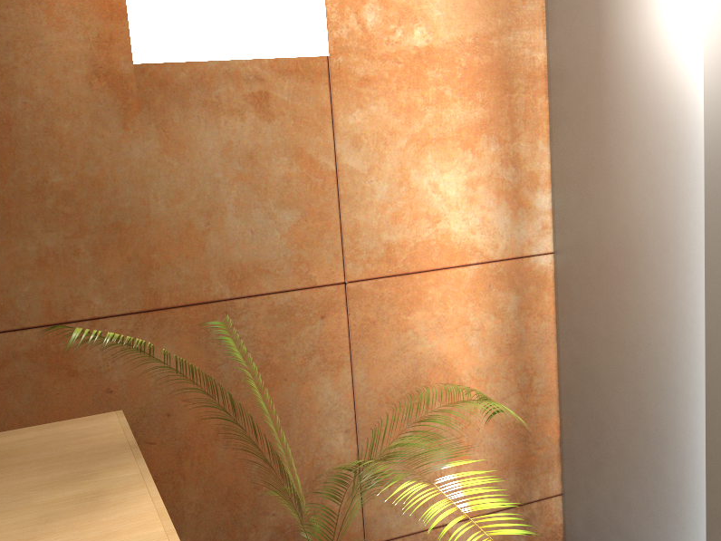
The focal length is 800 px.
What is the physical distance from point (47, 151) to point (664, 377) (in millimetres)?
1927

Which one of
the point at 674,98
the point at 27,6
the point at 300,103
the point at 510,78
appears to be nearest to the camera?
the point at 27,6

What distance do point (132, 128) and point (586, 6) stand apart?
4.81 feet

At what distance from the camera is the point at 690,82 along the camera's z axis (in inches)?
88.6

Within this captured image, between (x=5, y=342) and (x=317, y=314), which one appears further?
(x=317, y=314)

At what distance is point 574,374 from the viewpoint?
288cm

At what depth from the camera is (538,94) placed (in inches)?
111

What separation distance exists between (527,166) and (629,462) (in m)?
1.05

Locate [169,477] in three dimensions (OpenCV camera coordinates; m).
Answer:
(-0.59, 0.64, 2.44)

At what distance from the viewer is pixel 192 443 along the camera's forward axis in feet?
8.06

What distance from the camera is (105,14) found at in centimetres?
222

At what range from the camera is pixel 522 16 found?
2753mm

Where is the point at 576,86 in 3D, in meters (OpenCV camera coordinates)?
(0.71, -0.60, 2.68)

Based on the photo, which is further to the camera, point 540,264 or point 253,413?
point 540,264

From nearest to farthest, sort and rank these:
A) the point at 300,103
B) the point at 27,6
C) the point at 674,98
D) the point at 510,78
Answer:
the point at 27,6 < the point at 674,98 < the point at 300,103 < the point at 510,78

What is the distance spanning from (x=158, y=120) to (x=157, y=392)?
809mm

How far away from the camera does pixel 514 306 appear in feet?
9.42

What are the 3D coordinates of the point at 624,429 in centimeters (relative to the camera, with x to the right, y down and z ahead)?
(86, 52, 268)

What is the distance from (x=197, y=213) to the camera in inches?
93.9

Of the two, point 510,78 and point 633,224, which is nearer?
point 633,224

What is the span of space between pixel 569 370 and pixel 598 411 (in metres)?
0.19

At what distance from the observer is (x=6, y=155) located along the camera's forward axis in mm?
2159

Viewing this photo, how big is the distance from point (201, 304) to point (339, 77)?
0.82 meters
